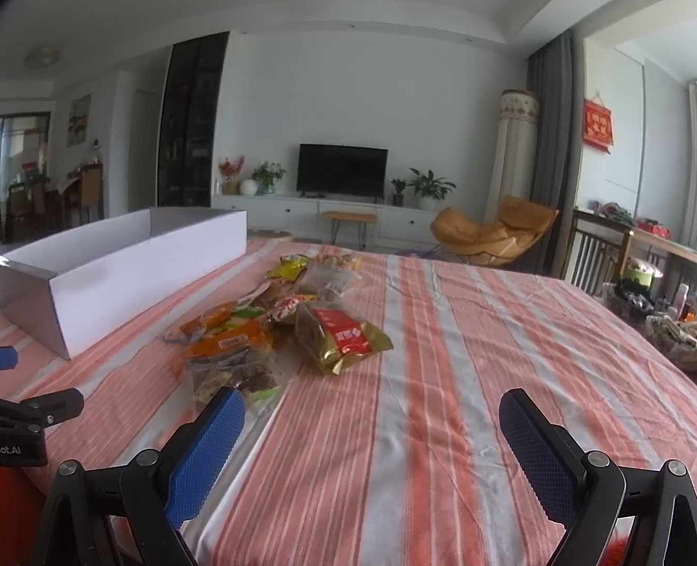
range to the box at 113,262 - 0.33 m.
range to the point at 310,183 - 3.13 m.
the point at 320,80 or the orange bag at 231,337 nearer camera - The orange bag at 231,337.
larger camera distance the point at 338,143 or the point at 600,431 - The point at 338,143.
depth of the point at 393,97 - 2.82 m.
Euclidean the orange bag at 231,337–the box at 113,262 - 0.20 m.
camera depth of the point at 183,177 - 3.16 m.
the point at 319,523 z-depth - 0.16 m.
